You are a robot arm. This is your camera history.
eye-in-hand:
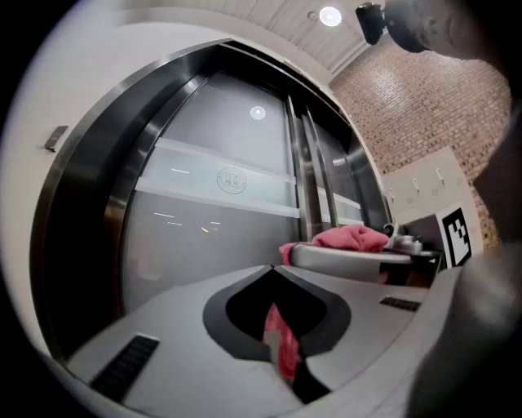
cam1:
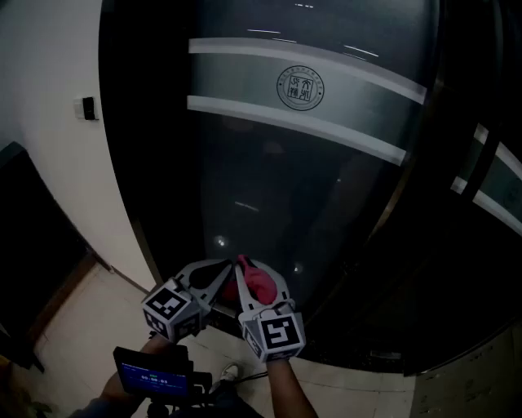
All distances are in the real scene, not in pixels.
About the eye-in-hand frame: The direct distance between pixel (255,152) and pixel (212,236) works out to 47 cm.
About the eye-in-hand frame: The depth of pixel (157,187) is 36 cm.
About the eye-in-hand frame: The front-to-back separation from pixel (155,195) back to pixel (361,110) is 123 cm.
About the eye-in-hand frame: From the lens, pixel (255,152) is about 62 cm away.
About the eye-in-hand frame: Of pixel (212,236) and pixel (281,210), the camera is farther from pixel (281,210).
